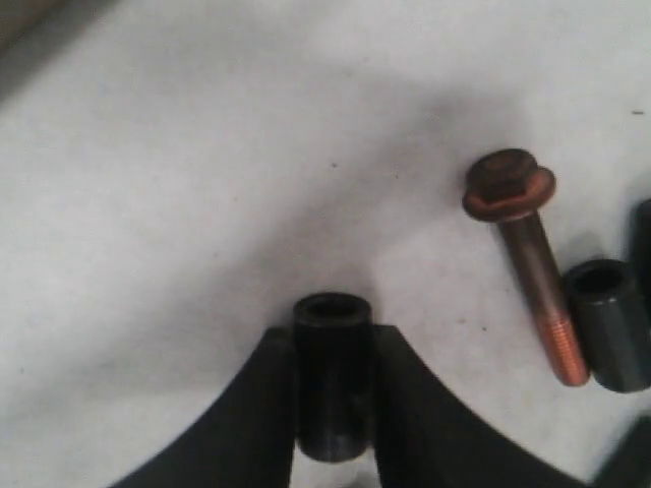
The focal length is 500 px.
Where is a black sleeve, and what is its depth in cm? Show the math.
Location: (333, 382)
Endpoints: (331, 292), (339, 461)
Apparent span = √((339 − 331)² + (461 − 292)²) = 169 px
Real span ≈ 3.7 cm
Depth = focal length × real span ÷ apparent span = 500 × 3.7 ÷ 169 = 10.9 cm
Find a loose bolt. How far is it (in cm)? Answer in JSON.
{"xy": [522, 254], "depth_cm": 12.8}
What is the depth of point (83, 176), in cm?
10.3
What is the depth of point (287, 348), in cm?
10.2
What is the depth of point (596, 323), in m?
0.133
